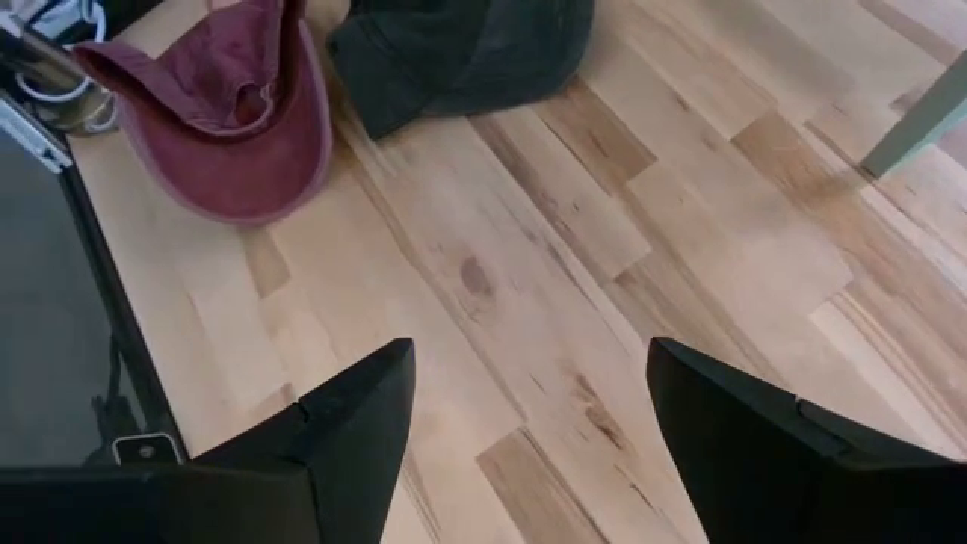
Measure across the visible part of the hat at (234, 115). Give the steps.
Actual size ≈ 15.1 cm
Endpoints: (133, 143), (325, 91)
Apparent size = √((325 - 133)² + (143 - 91)²) = 199 px
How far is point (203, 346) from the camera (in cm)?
38.1
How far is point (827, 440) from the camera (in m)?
0.062
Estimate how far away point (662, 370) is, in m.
0.099
